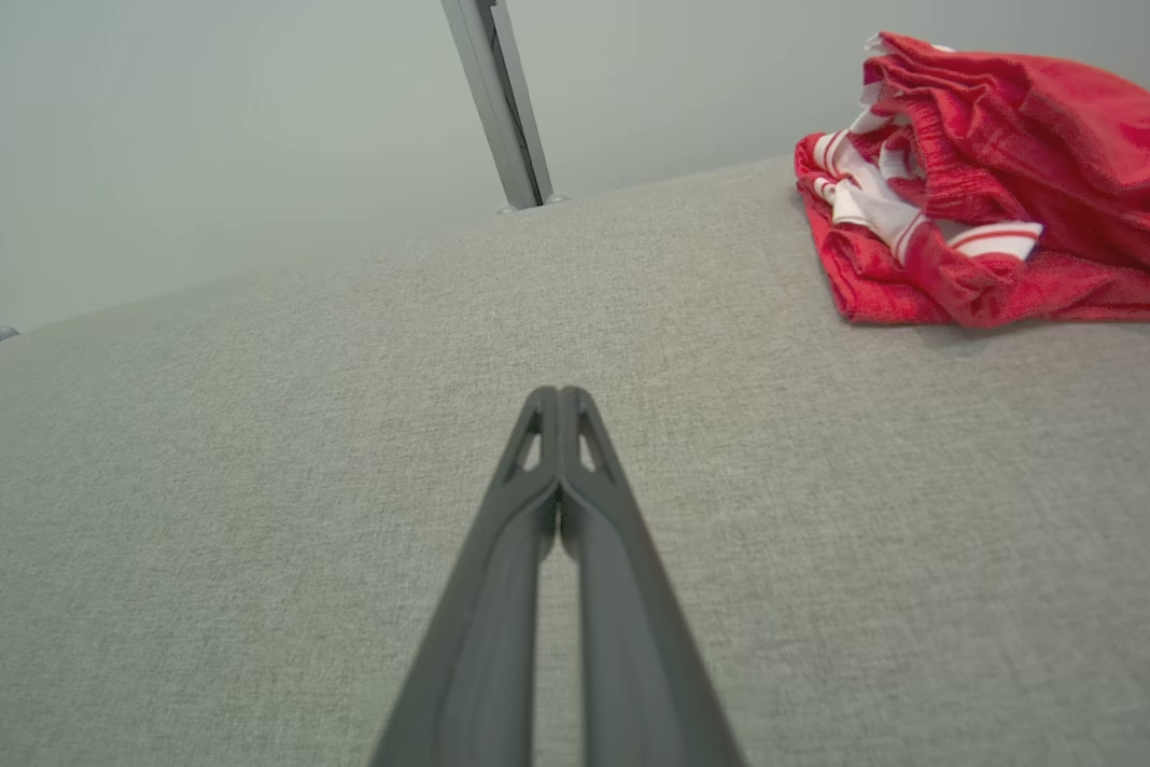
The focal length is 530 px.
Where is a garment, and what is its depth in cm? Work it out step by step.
Pixel: (1041, 195)
Edge pixels: (1025, 55), (1025, 321)
Size in the image = 321 − 55 = 266 px
Real size ≈ 9.8 cm
Distance = focal length × real size ÷ size in the image = 530 × 9.8 ÷ 266 = 19.5 cm
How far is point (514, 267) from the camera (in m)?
0.34
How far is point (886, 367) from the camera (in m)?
0.21
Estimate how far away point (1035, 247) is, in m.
0.21
